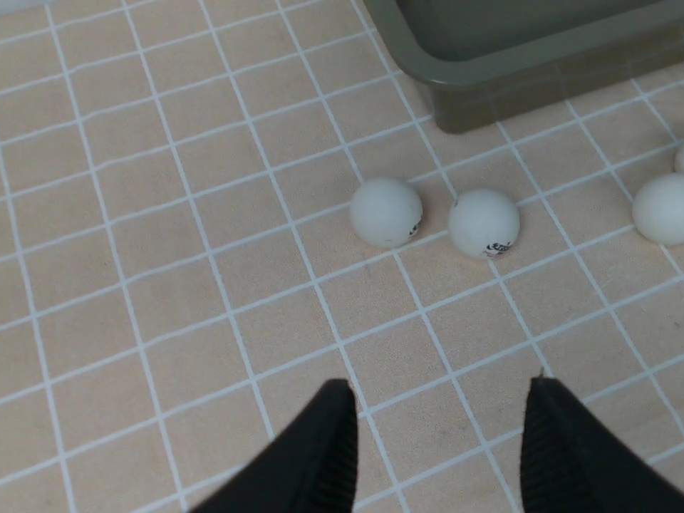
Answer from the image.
Question: If you ran np.fliplr on the photo, which side would the white table tennis ball seen at (483,221) appear on, left or right?
Answer: Left

Question: If a vertical line is drawn on the image halfway between the plain ball seen at (672,198) and the white table tennis ball seen at (483,221), is the white table tennis ball seen at (483,221) to its left or right?
Answer: Left

